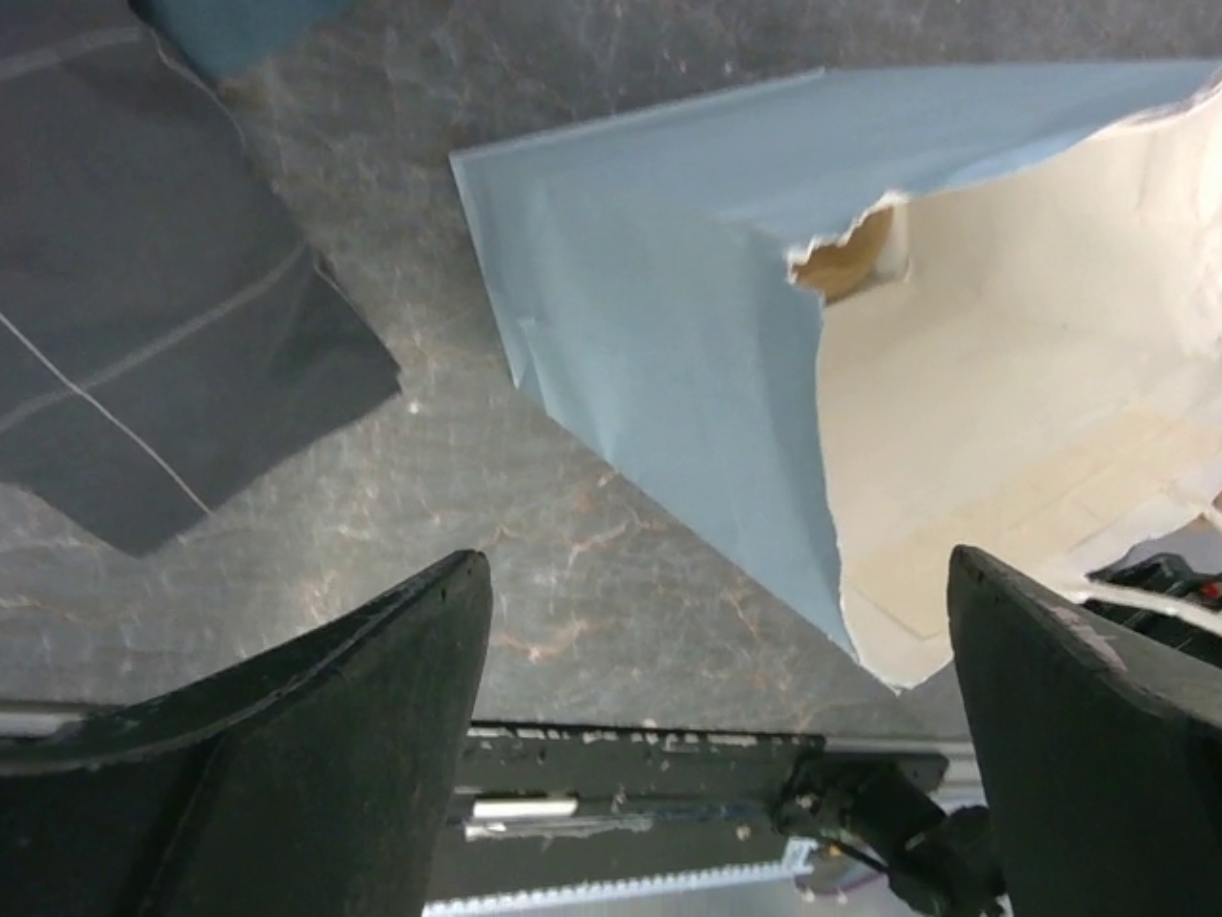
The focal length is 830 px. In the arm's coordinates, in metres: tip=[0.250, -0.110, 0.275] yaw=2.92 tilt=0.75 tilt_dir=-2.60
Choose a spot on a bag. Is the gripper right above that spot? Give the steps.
Bag: pixel (1058, 352)
Where the gripper would land: (366, 308)
Offset right in the image ≈ 0.240 m
Offset up in the image ≈ -0.018 m
Image right, in the arm's axes = (cos(yaw), sin(yaw)) = (cos(2.92), sin(2.92)) = (-0.976, 0.220)
Image up, in the arm's axes = (-sin(yaw), cos(yaw)) = (-0.220, -0.976)
Move = offset right · image right + offset up · image up = 0.240 · (-0.976, 0.220) + (-0.018) · (-0.220, -0.976) = (-0.230, 0.070) m
New position = tip + move = (0.250, -0.110) + (-0.230, 0.070) = (0.020, -0.040) m
Length of the move = √((-0.230)² + 0.070²) = 0.240 m
Lined up (within 0.02 m)? 0.240 ≥ 0.02, so no
